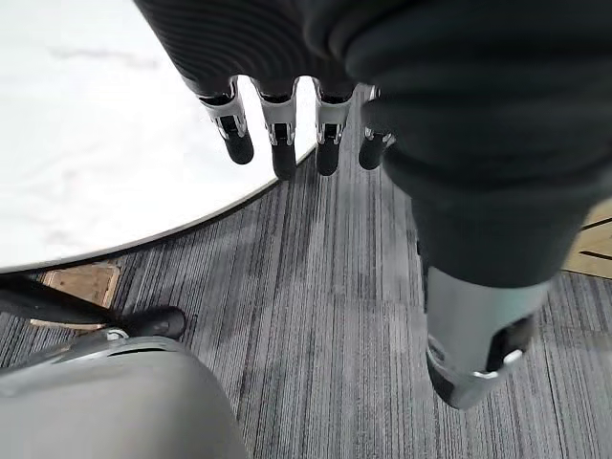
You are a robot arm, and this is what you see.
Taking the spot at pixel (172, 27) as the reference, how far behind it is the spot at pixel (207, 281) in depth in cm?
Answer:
53.4 centimetres.
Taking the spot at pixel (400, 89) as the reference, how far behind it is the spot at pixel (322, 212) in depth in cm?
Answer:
65.8 centimetres.
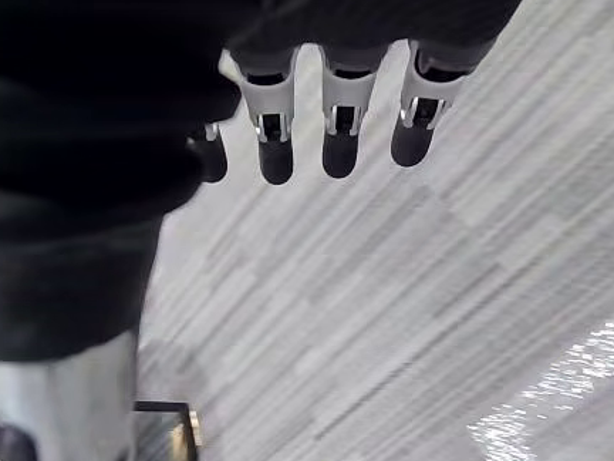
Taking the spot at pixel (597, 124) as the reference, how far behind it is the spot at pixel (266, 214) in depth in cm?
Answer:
48.5 centimetres.
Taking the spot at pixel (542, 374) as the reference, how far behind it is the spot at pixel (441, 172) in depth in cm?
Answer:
21.6 centimetres.
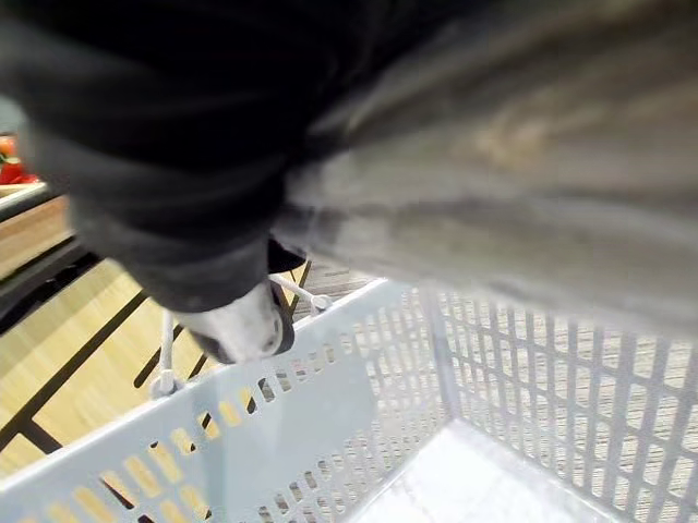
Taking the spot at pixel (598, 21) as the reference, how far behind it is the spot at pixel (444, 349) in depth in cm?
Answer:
25.8 centimetres.
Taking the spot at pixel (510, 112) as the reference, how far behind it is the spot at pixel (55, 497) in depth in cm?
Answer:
11.1 centimetres.
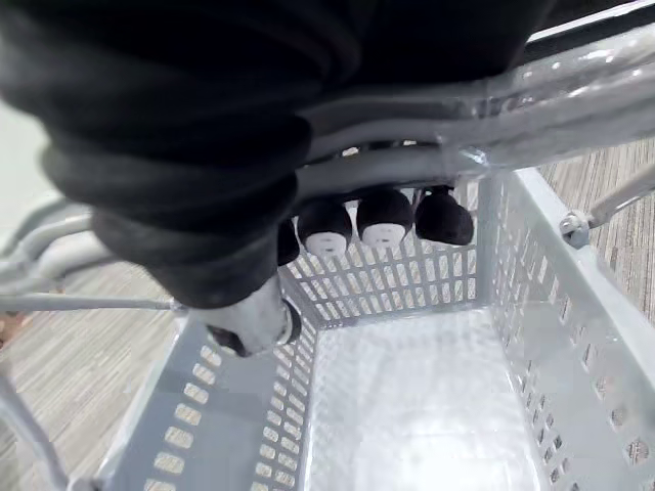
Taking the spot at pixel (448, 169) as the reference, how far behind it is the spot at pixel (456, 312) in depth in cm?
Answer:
26.9 centimetres.
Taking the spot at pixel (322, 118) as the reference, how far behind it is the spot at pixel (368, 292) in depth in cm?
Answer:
31.2 centimetres.
